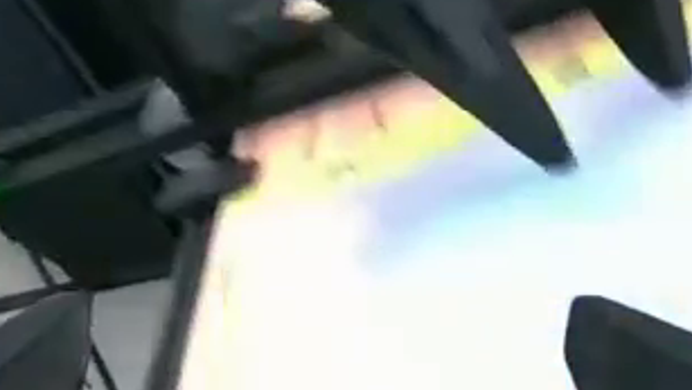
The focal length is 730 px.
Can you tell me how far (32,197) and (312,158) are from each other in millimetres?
200

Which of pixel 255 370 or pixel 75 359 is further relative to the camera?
pixel 255 370

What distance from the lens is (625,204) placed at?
277mm

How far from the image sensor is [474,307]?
0.270 m

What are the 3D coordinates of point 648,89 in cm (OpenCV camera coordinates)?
(12.2, -4.3, 31.4)

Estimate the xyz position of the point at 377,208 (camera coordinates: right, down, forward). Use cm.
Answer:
(1.3, 0.6, 32.9)

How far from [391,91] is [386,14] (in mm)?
178

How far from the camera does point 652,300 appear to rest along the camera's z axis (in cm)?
24.5

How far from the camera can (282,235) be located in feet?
1.126

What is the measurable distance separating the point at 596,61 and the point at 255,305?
0.607 feet

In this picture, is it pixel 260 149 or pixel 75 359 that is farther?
pixel 260 149

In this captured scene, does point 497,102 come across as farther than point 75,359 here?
Yes

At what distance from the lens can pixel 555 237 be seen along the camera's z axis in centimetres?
27.8

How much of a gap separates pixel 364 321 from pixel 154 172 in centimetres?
19.6

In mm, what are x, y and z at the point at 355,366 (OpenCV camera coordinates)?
(2, 63, 271)

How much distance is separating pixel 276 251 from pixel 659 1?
0.613ft

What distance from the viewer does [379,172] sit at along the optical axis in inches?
13.67

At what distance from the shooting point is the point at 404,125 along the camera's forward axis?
0.366 meters

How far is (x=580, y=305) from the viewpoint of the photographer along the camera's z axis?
11.0 centimetres

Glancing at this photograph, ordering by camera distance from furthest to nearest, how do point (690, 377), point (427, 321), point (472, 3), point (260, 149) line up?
point (260, 149) → point (427, 321) → point (472, 3) → point (690, 377)

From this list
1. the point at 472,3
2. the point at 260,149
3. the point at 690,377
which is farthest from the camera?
the point at 260,149

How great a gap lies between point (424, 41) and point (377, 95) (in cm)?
18.1

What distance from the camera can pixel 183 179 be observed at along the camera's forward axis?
1.316 feet
